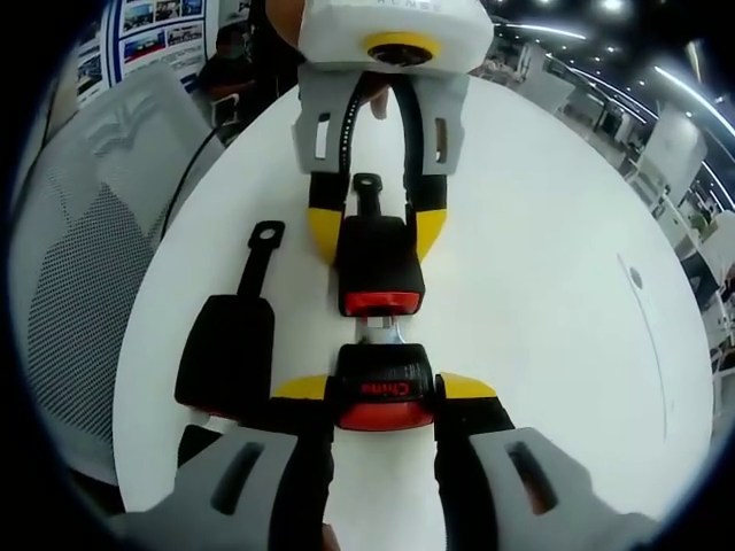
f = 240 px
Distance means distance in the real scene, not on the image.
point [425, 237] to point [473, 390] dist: 10.3 cm
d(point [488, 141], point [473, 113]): 14.0 cm
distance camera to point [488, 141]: 31.1 cm
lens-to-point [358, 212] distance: 19.1 cm
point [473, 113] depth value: 38.2 cm
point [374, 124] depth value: 31.4 cm
